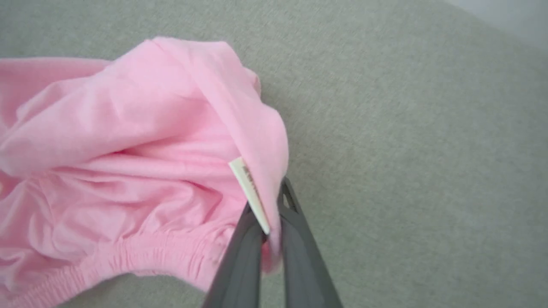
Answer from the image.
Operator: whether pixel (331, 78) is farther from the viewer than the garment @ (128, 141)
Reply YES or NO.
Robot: YES
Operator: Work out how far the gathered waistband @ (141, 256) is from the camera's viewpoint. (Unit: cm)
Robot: 12.7 cm
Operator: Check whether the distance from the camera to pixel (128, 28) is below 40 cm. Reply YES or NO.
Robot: YES
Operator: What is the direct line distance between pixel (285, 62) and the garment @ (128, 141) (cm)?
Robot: 13.0 cm
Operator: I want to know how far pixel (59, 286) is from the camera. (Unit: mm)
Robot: 129 mm
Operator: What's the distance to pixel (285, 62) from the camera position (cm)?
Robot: 17.6 cm
